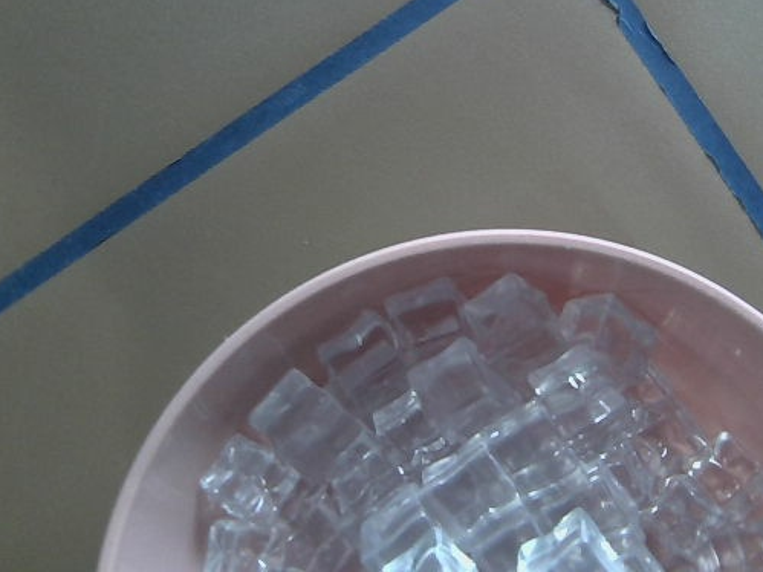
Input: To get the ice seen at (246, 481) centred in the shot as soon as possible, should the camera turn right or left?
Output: left
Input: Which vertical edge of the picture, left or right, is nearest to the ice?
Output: left
